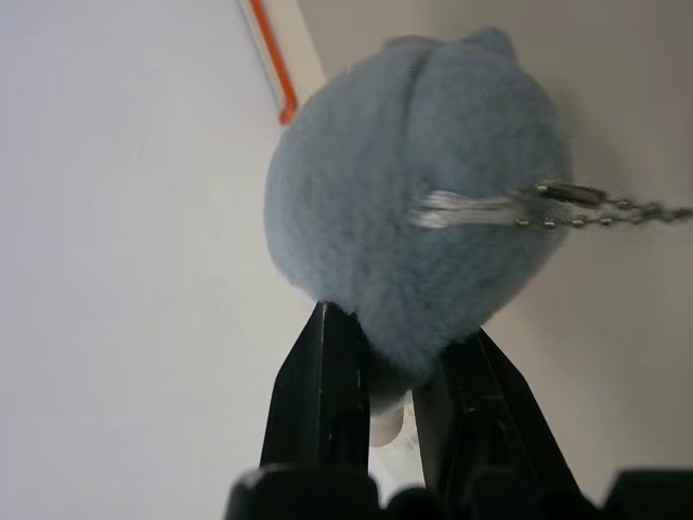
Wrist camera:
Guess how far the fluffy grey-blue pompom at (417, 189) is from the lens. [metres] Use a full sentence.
The fluffy grey-blue pompom at (417, 189) appears at a camera distance of 0.067 m.
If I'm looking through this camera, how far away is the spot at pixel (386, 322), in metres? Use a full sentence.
The image puts the spot at pixel (386, 322) at a depth of 0.068 m.
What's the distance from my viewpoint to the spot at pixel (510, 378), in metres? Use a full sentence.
Measured from the camera, the spot at pixel (510, 378) is 0.065 m away.
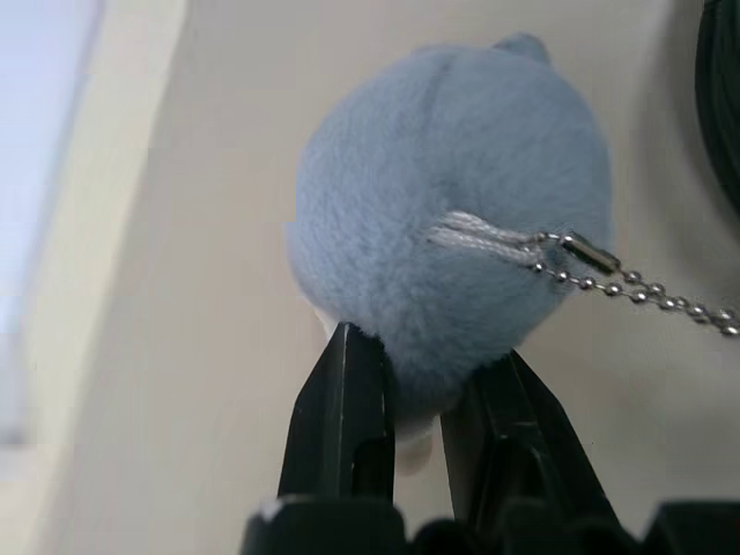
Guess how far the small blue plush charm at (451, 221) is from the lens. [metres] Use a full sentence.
The small blue plush charm at (451, 221) appears at a camera distance of 0.070 m.
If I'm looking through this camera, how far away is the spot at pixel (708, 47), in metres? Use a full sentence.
The image puts the spot at pixel (708, 47) at a depth of 0.127 m.
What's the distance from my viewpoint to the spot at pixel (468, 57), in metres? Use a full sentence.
Measured from the camera, the spot at pixel (468, 57) is 0.079 m away.
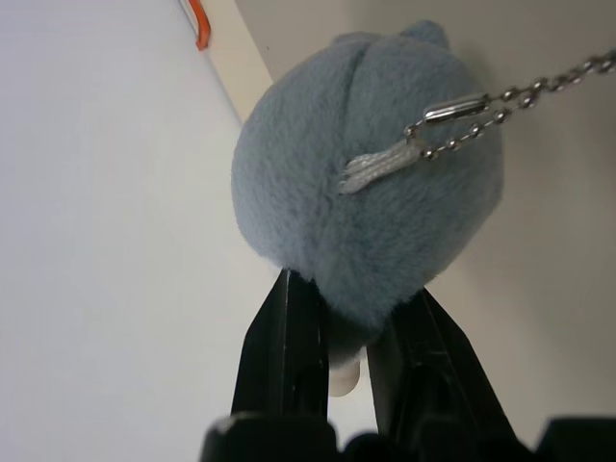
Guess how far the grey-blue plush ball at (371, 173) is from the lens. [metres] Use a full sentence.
The grey-blue plush ball at (371, 173) appears at a camera distance of 0.065 m.
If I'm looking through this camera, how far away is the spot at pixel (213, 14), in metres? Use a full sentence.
The image puts the spot at pixel (213, 14) at a depth of 0.473 m.
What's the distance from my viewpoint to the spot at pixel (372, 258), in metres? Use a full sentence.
Measured from the camera, the spot at pixel (372, 258) is 0.066 m away.
